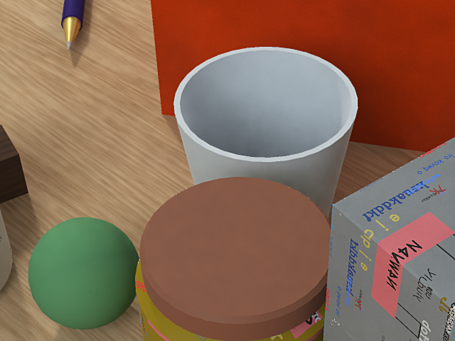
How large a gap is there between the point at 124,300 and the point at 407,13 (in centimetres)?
21.9

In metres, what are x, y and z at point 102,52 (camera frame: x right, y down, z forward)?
(-0.089, -0.084, 0.659)

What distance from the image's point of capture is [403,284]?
29.0cm

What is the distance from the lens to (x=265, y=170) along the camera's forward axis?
0.430 meters

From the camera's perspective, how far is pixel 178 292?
363mm

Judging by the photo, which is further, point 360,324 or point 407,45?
point 407,45

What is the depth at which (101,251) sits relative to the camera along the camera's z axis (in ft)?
1.466

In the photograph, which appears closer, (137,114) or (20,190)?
(20,190)

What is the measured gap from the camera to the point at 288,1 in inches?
20.59

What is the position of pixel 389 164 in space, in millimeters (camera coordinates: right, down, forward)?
(99, -4, 564)

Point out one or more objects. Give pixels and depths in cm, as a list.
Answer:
- jar (234, 264): 37.2 cm

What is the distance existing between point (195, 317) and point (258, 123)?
182mm

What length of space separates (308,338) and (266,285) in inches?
1.10

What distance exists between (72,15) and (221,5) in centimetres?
17.1

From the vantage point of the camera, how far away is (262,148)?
0.525 metres

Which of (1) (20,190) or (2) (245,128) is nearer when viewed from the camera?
(2) (245,128)

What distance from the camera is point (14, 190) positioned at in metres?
0.548

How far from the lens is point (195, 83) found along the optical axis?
47.9 centimetres
